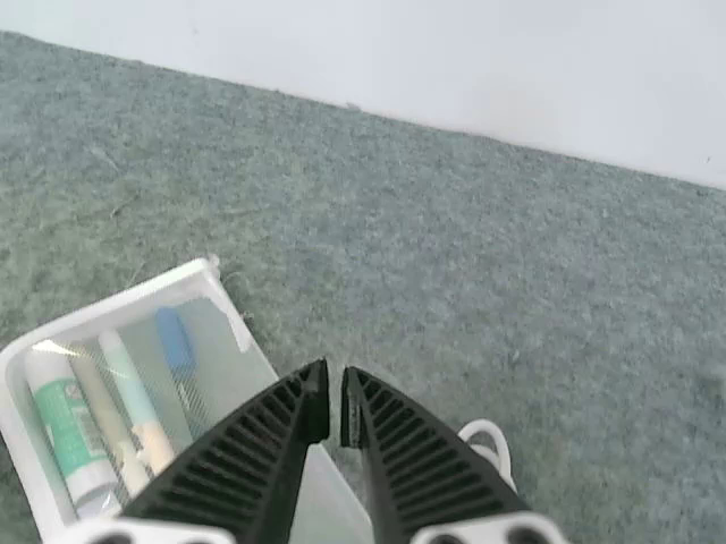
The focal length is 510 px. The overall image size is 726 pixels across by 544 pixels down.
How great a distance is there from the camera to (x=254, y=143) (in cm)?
39.5

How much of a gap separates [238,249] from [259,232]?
1.9 centimetres

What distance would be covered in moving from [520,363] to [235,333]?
176mm

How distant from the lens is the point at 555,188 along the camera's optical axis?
0.414 meters

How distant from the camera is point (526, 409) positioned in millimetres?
305

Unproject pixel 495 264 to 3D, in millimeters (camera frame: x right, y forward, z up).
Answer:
(86, 362, 6)

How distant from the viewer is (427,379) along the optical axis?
1.001 ft

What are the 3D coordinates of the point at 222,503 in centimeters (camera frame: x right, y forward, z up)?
(-2.4, 8.3, -3.8)

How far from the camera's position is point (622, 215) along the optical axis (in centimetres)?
40.9

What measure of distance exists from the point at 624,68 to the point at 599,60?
2.0 cm

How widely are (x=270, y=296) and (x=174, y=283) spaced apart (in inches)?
2.29

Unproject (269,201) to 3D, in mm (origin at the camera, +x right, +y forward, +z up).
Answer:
(-74, 362, 51)

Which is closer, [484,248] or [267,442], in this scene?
[267,442]

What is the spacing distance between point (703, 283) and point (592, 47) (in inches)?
7.59

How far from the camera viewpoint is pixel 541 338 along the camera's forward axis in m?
0.334

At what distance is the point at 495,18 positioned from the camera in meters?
0.369

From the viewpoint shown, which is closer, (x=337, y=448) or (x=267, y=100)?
(x=337, y=448)

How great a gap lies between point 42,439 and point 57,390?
0.025 meters

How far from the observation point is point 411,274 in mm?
345

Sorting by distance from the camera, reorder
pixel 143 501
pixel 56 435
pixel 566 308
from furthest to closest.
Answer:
pixel 566 308 → pixel 56 435 → pixel 143 501

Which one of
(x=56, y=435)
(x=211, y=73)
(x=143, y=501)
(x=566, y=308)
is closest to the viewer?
(x=143, y=501)

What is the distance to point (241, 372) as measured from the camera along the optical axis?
29.0cm
